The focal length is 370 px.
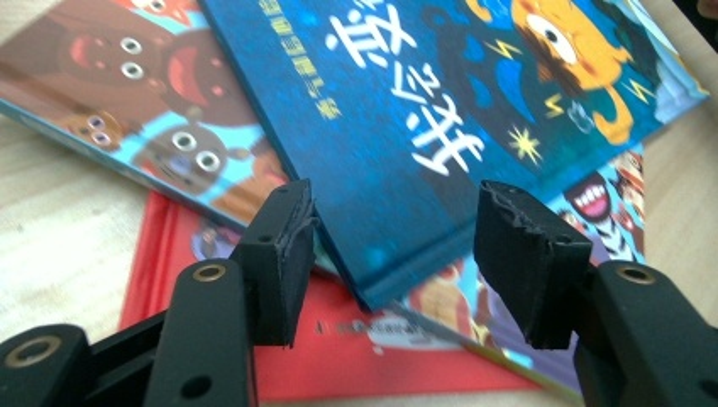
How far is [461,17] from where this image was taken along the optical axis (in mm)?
176

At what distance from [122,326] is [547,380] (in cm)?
14.3

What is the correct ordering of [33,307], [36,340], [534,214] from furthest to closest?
[33,307], [534,214], [36,340]

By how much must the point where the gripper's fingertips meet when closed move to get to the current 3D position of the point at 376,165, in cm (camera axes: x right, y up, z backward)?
(-0.4, 1.4, -0.9)

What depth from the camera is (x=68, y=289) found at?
10.9cm

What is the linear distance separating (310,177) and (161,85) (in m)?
0.060

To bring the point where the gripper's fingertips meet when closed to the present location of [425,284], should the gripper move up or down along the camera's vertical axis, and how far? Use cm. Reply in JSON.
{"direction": "down", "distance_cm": 2.6}

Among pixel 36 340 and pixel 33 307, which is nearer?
pixel 36 340

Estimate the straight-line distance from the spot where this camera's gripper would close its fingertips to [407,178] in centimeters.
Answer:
1.7

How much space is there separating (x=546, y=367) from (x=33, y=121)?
185mm

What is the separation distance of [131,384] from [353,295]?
0.220ft

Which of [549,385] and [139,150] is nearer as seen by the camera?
[139,150]

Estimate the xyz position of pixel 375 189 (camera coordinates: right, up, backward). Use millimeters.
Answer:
(5, 5, -117)

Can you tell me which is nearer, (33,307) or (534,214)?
(534,214)

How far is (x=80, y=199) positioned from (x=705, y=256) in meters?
0.327

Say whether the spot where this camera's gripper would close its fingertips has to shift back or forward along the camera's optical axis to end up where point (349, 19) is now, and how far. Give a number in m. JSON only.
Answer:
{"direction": "forward", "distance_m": 0.036}

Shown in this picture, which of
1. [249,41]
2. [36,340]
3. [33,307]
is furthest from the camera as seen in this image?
[249,41]

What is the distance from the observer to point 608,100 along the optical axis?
0.194 m

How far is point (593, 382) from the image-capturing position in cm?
6.4

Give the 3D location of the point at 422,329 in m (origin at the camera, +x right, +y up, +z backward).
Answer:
(0.023, -0.045, -0.132)

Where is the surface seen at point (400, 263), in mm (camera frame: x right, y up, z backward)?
(12, -18, -111)

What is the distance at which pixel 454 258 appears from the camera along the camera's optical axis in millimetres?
121

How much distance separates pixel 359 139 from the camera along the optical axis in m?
0.122

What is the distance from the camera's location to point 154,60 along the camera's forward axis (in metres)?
0.122

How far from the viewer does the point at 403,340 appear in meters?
0.128

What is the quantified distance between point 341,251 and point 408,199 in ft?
0.102

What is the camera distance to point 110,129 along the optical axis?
10.9cm
